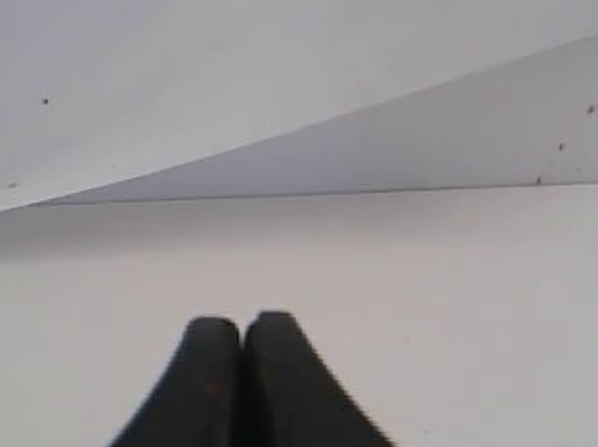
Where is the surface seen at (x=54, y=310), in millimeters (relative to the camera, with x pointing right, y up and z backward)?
(-151, -54, -574)

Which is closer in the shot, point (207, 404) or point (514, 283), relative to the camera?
point (207, 404)

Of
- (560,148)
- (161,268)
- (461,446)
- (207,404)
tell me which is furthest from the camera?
(560,148)

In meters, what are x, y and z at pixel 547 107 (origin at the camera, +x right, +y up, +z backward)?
(0.183, 0.086, -0.710)

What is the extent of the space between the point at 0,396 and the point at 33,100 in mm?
200

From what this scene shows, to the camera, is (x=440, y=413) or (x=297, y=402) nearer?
(x=297, y=402)

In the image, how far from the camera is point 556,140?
2.380ft

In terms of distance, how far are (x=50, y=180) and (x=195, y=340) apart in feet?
1.753

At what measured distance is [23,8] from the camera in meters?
0.575

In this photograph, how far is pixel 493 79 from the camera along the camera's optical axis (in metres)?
0.693

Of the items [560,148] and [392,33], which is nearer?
[392,33]

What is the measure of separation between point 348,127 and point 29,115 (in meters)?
0.236

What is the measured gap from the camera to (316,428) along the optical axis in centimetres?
8.8

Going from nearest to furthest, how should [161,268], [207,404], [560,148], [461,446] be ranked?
[207,404], [461,446], [161,268], [560,148]

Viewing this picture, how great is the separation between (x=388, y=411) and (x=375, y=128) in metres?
0.278

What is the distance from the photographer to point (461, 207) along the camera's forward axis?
2.319ft

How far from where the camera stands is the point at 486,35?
0.606m

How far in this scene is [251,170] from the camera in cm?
71.8

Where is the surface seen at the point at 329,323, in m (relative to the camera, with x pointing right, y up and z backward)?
(0.018, -0.059, -0.559)

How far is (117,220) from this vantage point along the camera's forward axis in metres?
0.693

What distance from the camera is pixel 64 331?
1.818 feet

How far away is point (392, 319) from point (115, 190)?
0.262 meters
